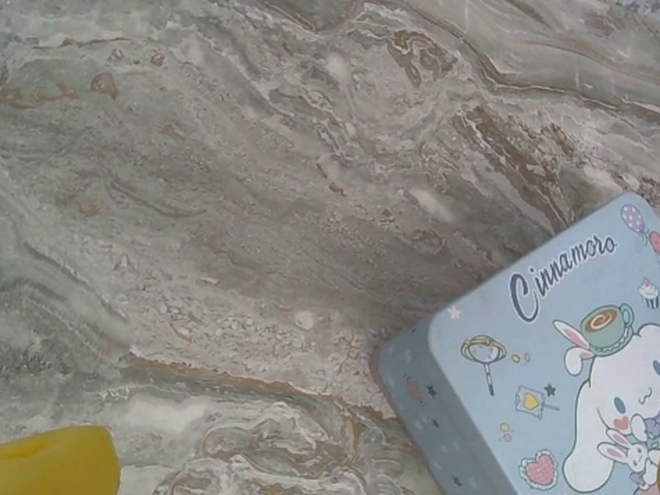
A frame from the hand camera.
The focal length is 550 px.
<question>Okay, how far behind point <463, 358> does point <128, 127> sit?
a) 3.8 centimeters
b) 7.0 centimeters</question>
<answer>b</answer>
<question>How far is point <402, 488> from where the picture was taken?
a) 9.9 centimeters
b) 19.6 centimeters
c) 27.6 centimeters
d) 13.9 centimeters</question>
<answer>c</answer>
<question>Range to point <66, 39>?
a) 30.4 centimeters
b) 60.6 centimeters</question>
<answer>a</answer>
